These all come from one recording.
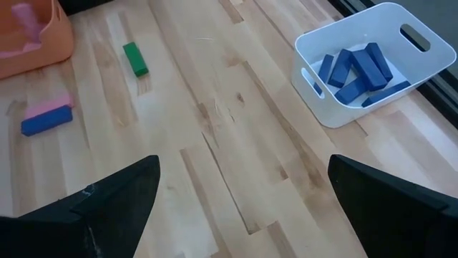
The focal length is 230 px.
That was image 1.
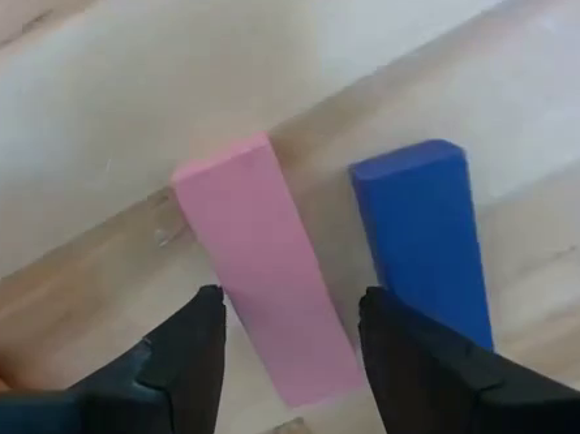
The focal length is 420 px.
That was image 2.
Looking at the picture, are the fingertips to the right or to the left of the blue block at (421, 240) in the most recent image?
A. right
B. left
B
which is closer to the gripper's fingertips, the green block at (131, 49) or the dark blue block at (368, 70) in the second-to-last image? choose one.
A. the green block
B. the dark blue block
B
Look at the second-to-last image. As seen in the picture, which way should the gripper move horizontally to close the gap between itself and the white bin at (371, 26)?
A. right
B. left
A
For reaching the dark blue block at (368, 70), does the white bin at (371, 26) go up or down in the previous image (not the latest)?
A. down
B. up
A
